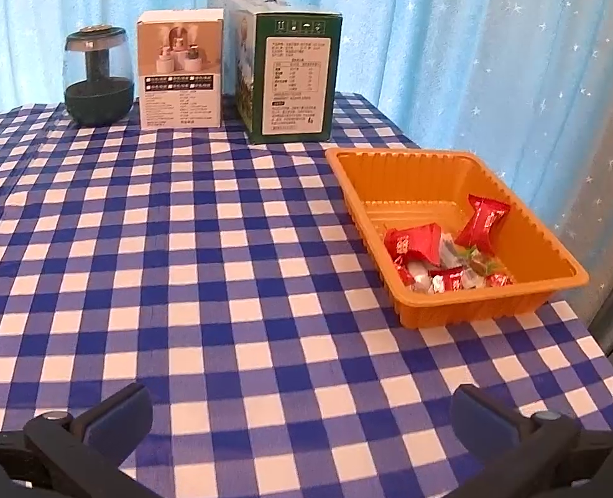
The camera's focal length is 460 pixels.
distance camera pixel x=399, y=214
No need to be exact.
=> 57 centimeters
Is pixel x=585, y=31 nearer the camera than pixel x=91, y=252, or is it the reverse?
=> pixel x=91, y=252
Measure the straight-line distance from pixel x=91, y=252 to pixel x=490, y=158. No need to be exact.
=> 91 centimeters
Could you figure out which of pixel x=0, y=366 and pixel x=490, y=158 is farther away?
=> pixel x=490, y=158
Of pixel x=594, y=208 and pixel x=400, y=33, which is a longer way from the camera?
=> pixel x=594, y=208
